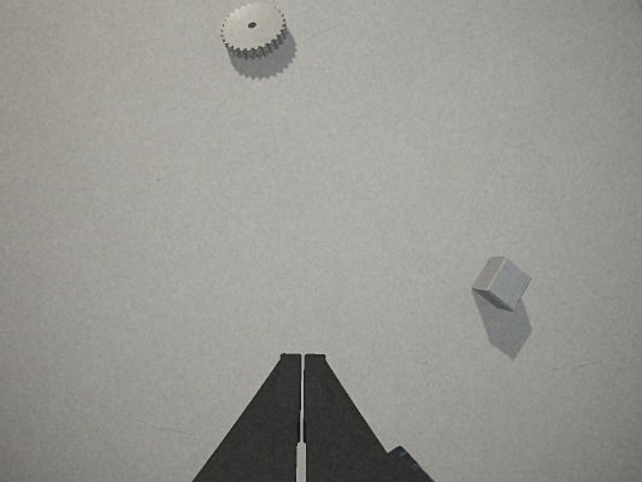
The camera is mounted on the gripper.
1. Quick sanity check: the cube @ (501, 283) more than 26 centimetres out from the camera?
No
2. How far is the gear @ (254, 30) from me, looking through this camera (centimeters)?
19.9 centimetres
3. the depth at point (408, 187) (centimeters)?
20.1 centimetres
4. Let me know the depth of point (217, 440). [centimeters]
19.5 centimetres
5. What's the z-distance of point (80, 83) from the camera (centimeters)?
21.8 centimetres
